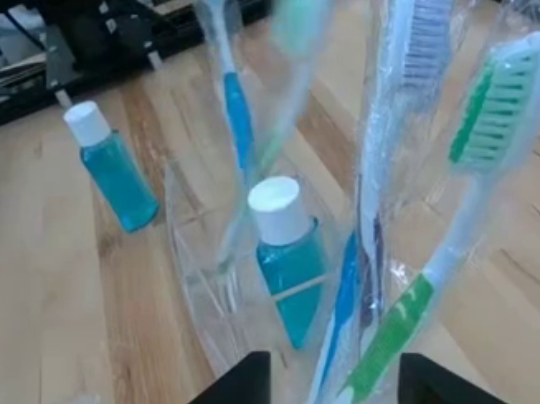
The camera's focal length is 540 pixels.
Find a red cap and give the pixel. The camera can't see the red cap from here.
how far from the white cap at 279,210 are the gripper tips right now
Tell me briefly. About 12.0 centimeters.
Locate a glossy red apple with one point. I don't see a glossy red apple.
